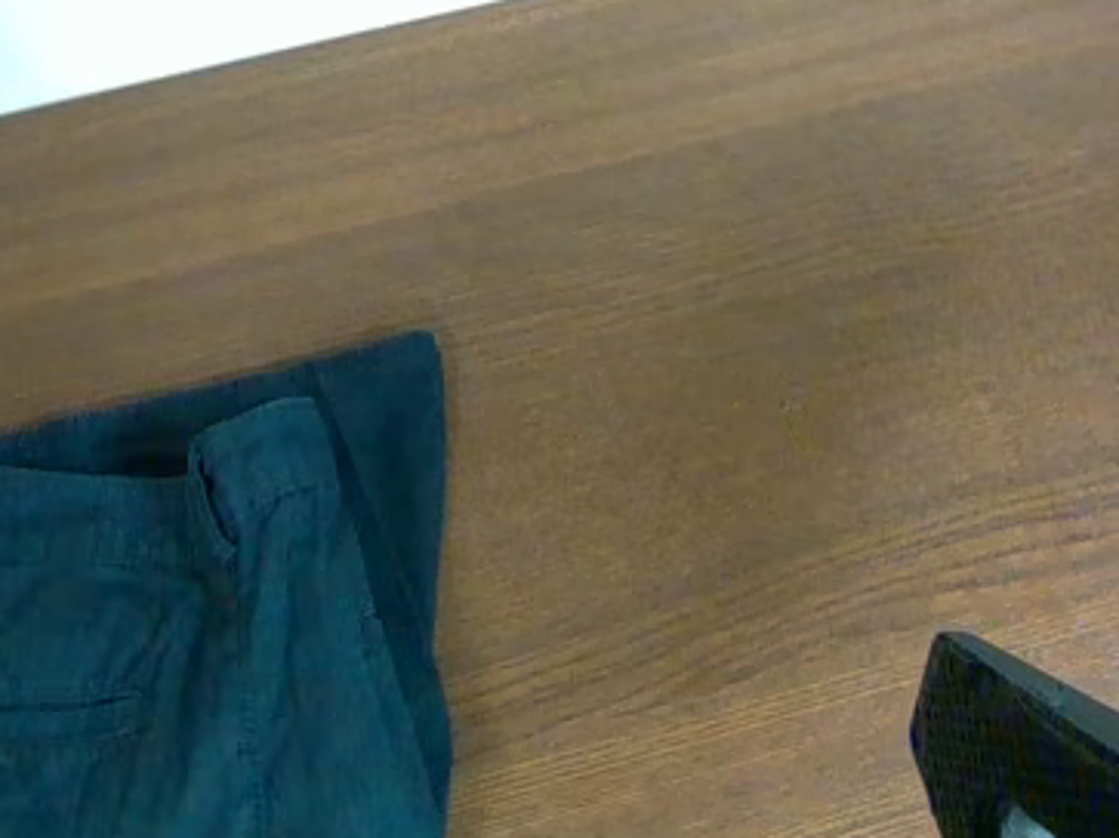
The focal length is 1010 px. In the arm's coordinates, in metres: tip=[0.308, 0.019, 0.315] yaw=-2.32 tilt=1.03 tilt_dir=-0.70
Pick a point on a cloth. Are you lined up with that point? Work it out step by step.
Cloth: pixel (149, 565)
Spot straight below the gripper: below the picture
Gap right in the picture ≈ -0.134 m
Gap up in the picture ≈ 0.117 m
Picture right, in the arm's axes = (cos(yaw), sin(yaw)) = (cos(-2.32), sin(-2.32)) = (-0.681, -0.732)
Picture up, in the arm's axes = (-sin(yaw), cos(yaw)) = (0.732, -0.681)
Move = gap right × picture right + gap up × picture up = -0.134 × (-0.681, -0.732) + 0.117 × (0.732, -0.681) = (0.177, 0.018) m
Target = tip + move = (0.308, 0.019) + (0.177, 0.018) = (0.485, 0.037) m
Length of the move = √(0.177² + 0.018²) = 0.178 m
Lined up (within 0.02 m)? 0.178 ≥ 0.02, so no
